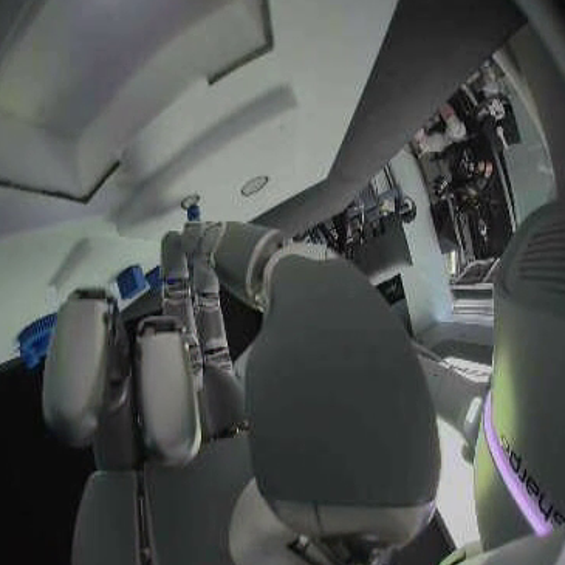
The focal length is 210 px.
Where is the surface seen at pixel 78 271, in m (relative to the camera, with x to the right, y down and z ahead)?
(-0.134, -0.011, 0.095)

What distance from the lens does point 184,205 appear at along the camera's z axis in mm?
116

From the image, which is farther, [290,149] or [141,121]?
[290,149]

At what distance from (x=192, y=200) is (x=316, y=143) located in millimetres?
97

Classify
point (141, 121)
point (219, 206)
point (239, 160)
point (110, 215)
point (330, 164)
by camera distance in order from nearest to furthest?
point (141, 121) < point (110, 215) < point (239, 160) < point (219, 206) < point (330, 164)

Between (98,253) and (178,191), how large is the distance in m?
0.07

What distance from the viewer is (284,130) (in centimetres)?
11.1

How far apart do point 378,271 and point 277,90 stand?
1540 millimetres

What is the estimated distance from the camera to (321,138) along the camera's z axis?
0.14 meters

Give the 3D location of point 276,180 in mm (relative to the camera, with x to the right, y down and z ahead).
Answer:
(-4, -69, 170)

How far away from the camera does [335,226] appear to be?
32.17 inches

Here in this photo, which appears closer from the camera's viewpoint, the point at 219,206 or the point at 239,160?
the point at 239,160

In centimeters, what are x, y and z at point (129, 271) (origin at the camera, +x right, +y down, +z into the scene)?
(-12.1, -1.0, 13.7)

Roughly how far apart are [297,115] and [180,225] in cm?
9.8

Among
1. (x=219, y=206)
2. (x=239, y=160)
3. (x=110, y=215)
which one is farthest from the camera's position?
(x=219, y=206)

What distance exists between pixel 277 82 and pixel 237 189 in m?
0.07

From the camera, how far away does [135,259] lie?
0.452 feet

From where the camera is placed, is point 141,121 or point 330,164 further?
point 330,164

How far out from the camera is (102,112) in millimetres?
30

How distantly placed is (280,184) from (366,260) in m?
1.40

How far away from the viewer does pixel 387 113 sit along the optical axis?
0.502 feet

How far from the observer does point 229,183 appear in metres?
0.13

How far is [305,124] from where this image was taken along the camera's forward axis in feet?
0.39
